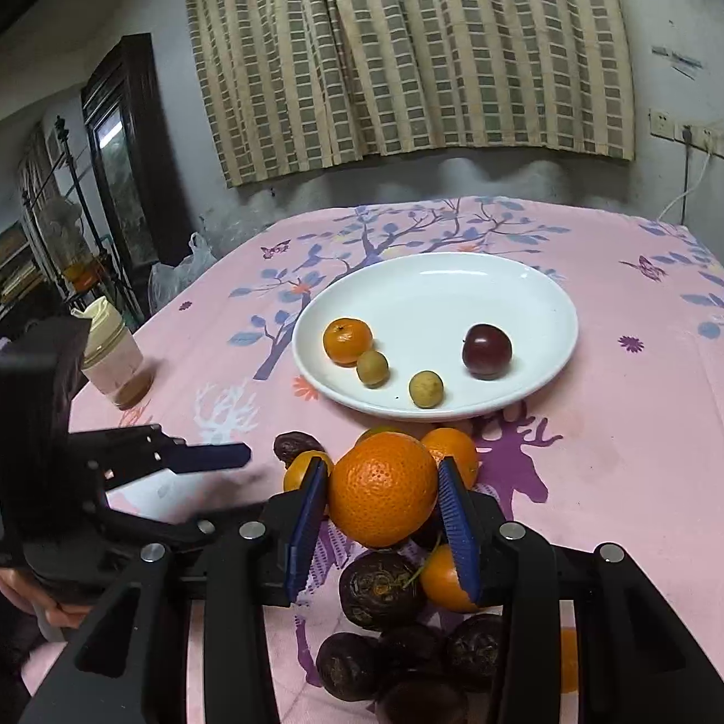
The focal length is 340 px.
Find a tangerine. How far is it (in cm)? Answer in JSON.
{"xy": [382, 486], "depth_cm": 11.3}
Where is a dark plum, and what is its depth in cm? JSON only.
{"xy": [346, 657], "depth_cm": 12.0}
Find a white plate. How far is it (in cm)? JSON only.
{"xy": [420, 302], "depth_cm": 36.2}
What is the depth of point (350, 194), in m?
1.090
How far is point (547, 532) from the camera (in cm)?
16.8
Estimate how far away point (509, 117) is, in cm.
69.2
